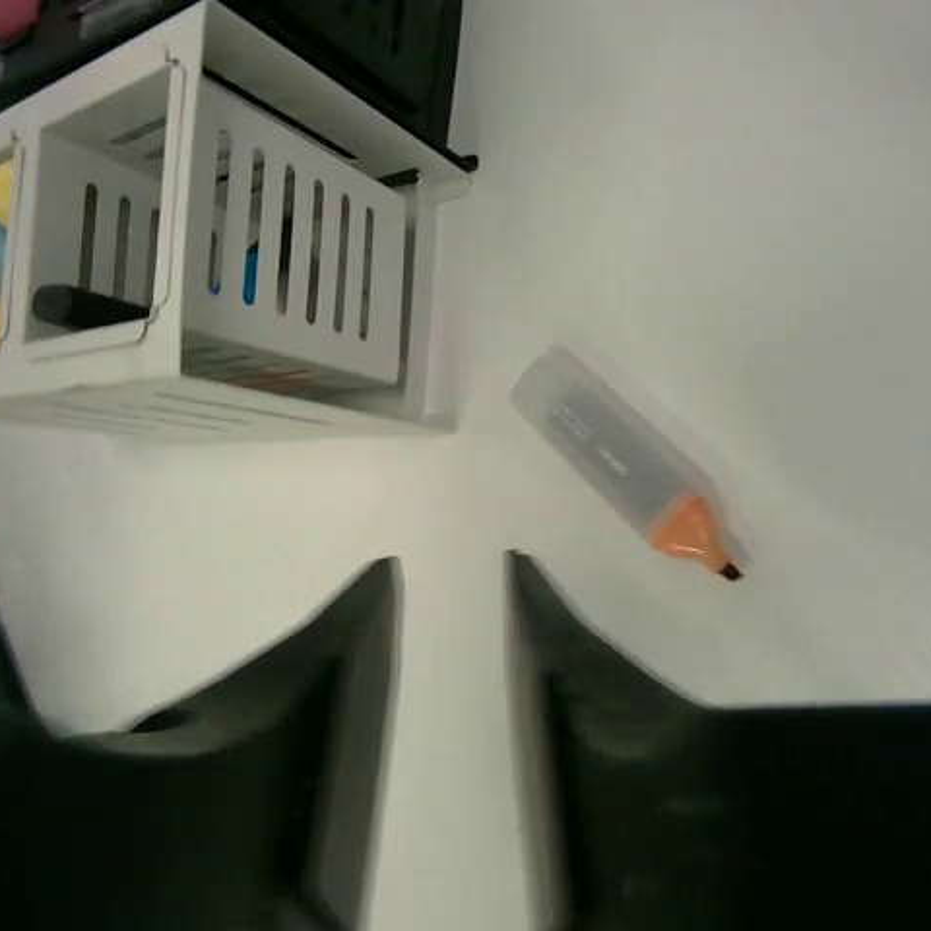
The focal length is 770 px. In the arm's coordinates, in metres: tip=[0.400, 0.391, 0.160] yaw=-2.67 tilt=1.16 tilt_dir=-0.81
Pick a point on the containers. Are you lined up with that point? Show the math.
Containers: at (305, 249)
Where the gripper would land if lowered straight down: (674, 592)
Error right in the image: about -0.085 m
Error up in the image: about 0.110 m
Image right, in the arm's axes = (cos(yaw), sin(yaw)) = (cos(-2.67), sin(-2.67)) = (-0.891, -0.454)
Image up, in the arm's axes = (-sin(yaw), cos(yaw)) = (0.454, -0.891)
Move = error right * image right + error up * image up = -0.085 * (-0.891, -0.454) + 0.110 * (0.454, -0.891) = (0.126, -0.059) m
New position = tip + move = (0.400, 0.391) + (0.126, -0.059) = (0.526, 0.332) m
Length of the move = sqrt(0.126^2 + (-0.059)^2) = 0.139 m
Lined up (within 0.02 m)? 0.139 >= 0.02, so no
